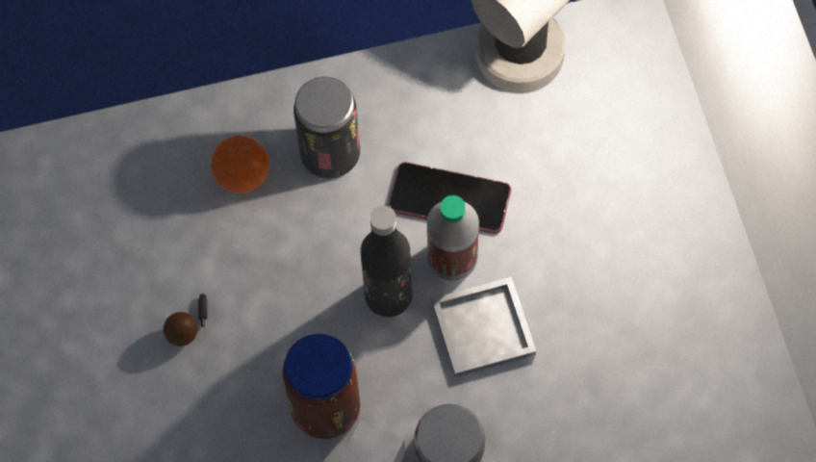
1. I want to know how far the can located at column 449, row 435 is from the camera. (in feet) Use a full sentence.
By my estimate, the can located at column 449, row 435 is 7.5 ft from the camera.
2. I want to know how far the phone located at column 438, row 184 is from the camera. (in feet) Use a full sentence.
By my estimate, the phone located at column 438, row 184 is 8.1 ft from the camera.
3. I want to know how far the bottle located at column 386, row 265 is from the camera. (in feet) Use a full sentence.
By my estimate, the bottle located at column 386, row 265 is 7.4 ft from the camera.
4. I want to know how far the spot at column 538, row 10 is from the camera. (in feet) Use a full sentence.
By my estimate, the spot at column 538, row 10 is 7.8 ft from the camera.
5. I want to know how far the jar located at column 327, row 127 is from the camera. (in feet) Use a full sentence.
By my estimate, the jar located at column 327, row 127 is 7.7 ft from the camera.
